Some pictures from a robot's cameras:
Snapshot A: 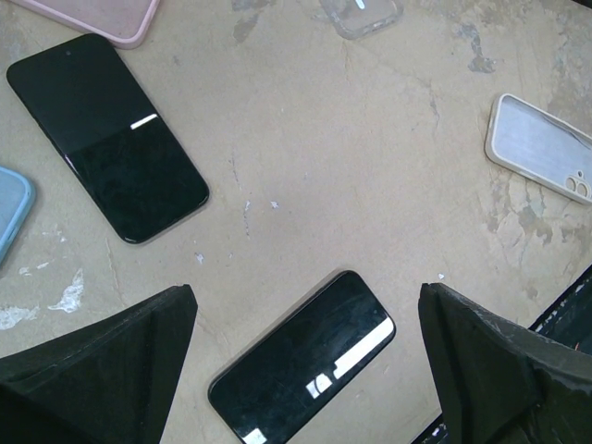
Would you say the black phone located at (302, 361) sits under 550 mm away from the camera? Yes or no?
yes
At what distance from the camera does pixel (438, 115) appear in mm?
The depth is 377 mm.
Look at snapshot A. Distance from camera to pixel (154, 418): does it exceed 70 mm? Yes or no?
yes
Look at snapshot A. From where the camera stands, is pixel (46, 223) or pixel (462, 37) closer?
Pixel (46, 223) is nearer the lens.
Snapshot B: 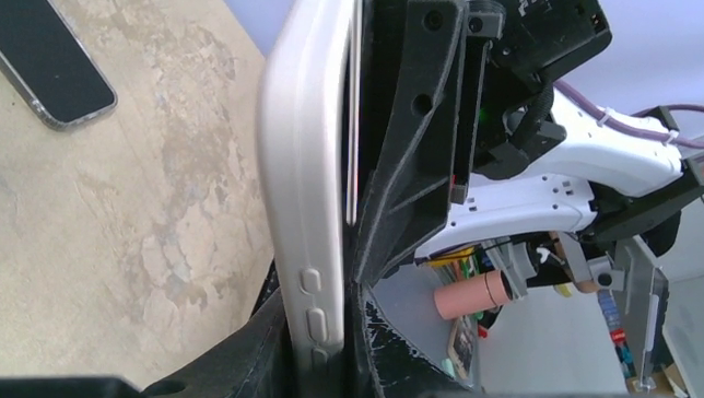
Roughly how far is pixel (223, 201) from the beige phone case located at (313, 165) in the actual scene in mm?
Looks like 452 mm.
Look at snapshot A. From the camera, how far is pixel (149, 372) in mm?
I'd estimate 114 mm.
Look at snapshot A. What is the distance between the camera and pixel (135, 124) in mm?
299 mm.
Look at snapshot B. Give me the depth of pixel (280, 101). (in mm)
Its depth is about 67 mm.
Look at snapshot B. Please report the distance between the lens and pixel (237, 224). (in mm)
Pixel (237, 224) sits about 507 mm away.
